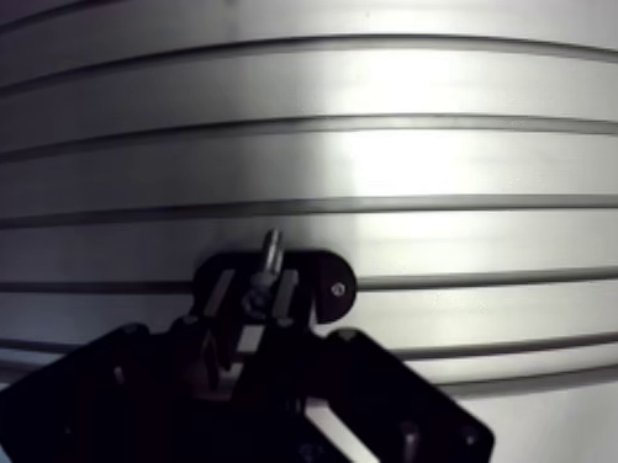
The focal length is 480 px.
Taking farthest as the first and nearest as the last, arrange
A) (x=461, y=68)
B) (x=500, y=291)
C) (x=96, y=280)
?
(x=96, y=280)
(x=500, y=291)
(x=461, y=68)

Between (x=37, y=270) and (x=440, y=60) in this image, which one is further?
(x=37, y=270)

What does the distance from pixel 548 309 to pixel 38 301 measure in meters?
0.37

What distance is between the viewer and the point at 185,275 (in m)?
0.30

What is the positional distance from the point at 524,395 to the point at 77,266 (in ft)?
1.07

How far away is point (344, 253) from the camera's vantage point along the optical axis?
29.1cm

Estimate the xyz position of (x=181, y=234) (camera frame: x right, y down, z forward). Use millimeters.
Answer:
(-82, 2, 298)

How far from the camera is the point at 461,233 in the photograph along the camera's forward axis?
28.2 centimetres

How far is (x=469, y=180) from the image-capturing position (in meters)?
0.28

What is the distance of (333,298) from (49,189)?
8.43 inches

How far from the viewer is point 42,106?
0.29m

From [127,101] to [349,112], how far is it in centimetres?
14.4

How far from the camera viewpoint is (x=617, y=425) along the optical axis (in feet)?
0.93

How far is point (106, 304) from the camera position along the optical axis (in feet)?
1.03

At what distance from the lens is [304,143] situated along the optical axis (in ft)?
0.92

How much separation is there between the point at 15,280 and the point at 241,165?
20.7 centimetres

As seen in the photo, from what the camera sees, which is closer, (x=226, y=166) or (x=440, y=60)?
(x=440, y=60)

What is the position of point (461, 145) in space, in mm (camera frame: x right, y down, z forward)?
(92, -52, 272)

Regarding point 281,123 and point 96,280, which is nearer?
point 281,123

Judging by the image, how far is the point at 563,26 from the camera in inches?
9.84

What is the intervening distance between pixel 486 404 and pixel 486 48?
235mm

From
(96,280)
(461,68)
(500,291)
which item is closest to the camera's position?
(461,68)

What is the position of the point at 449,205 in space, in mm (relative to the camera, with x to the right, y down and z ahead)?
(87, -17, 285)
